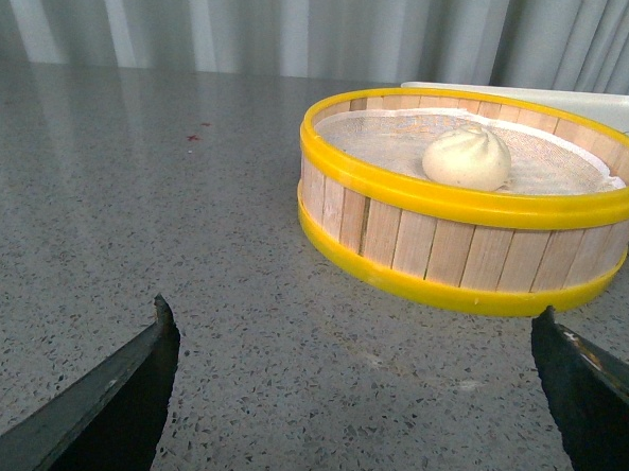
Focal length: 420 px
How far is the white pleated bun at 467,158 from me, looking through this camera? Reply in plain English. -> It's roughly 27.2 cm from the lens.
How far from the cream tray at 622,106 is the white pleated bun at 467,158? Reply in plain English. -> approx 54.6 cm
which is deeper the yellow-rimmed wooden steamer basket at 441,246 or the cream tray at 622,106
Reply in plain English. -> The cream tray is the more distant one.
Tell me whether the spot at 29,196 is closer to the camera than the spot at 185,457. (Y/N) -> N
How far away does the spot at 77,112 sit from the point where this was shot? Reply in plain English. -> 49.4 cm from the camera.
